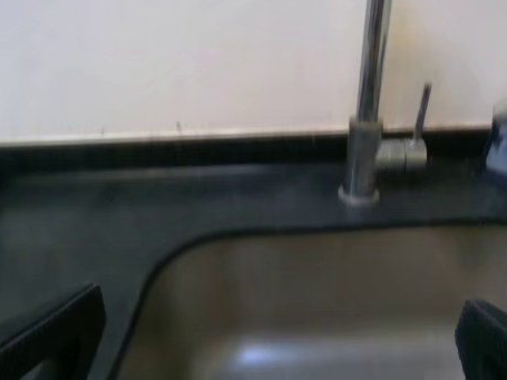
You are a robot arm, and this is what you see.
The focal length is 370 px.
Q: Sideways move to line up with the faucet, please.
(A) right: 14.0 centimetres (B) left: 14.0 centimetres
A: A
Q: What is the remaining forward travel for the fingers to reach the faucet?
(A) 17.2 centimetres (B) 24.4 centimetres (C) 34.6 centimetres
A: C
